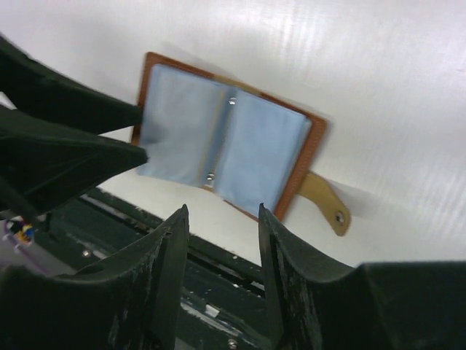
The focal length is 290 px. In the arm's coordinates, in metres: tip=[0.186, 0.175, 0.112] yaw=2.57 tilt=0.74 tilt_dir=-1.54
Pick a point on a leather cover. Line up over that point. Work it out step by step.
Leather cover: pixel (153, 58)
Spot straight below the gripper: (281, 172)
Error right in the image ≈ -0.109 m
Error up in the image ≈ 0.089 m
Image right, in the arm's axes = (cos(yaw), sin(yaw)) = (cos(2.57), sin(2.57)) = (-0.841, 0.541)
Image up, in the arm's axes = (-sin(yaw), cos(yaw)) = (-0.541, -0.841)
Move = error right · image right + error up · image up = -0.109 · (-0.841, 0.541) + 0.089 · (-0.541, -0.841) = (0.044, -0.134) m
New position = tip + move = (0.186, 0.175) + (0.044, -0.134) = (0.230, 0.041) m
Distance to move = √(0.044² + (-0.134)²) = 0.141 m
Lined up to begin with (within 0.02 m)? 0.141 ≥ 0.02, so no
